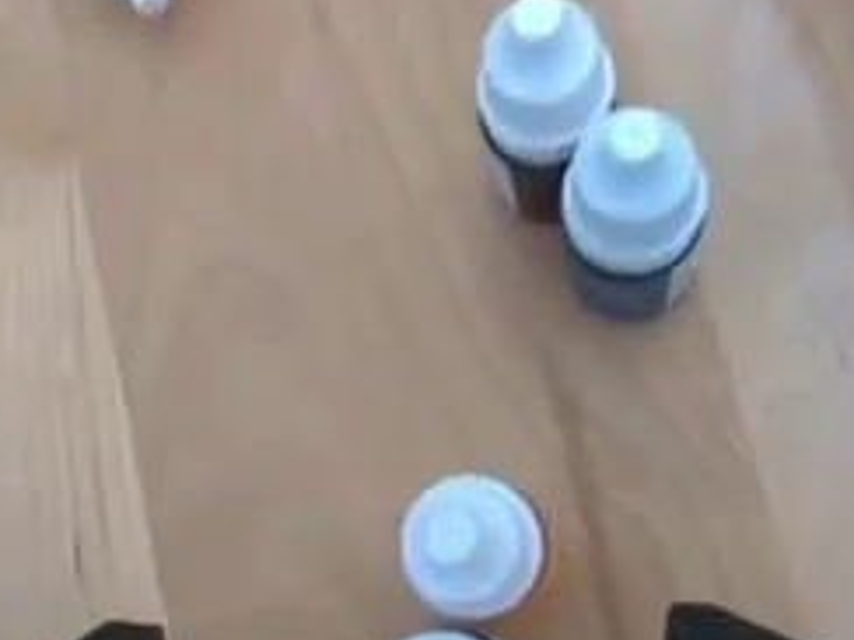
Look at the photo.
Looking at the picture, what's the actual width of the white cap seen at (x=467, y=529)?
1.7 cm.
distance from camera to the white cap seen at (x=467, y=529)?
13.4 cm.
